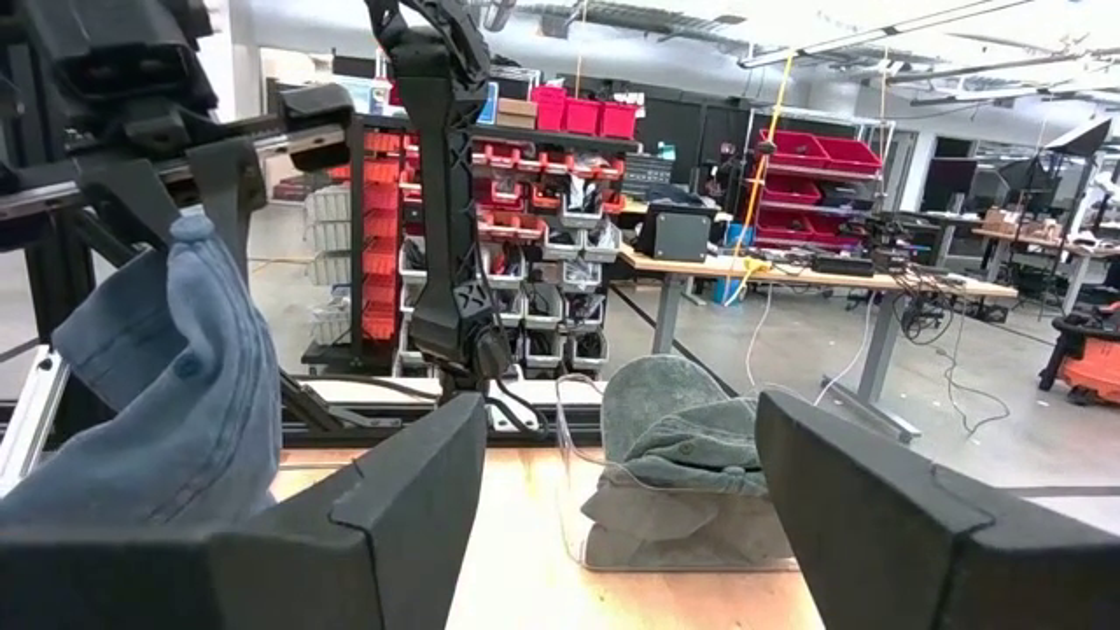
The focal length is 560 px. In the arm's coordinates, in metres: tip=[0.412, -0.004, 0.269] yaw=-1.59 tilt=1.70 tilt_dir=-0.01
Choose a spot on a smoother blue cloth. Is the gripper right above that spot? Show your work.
Smoother blue cloth: pixel (165, 342)
Going straight down, the gripper lands: below the image
Offset right in the image ≈ -0.201 m
Offset up in the image ≈ 0.158 m
Image right, in the arm's axes = (cos(yaw), sin(yaw)) = (cos(-1.59), sin(-1.59)) = (-0.019, -1.000)
Image up, in the arm's axes = (-sin(yaw), cos(yaw)) = (1.000, -0.019)
Move = offset right × image right + offset up × image up = -0.201 × (-0.019, -1.000) + 0.158 × (1.000, -0.019) = (0.162, 0.198) m
Goal = tip + move = (0.412, -0.004) + (0.162, 0.198) = (0.574, 0.194) m
Distance to move = √(0.162² + 0.198²) = 0.256 m
Lined up (within 0.02 m)? 0.256 ≥ 0.02, so no
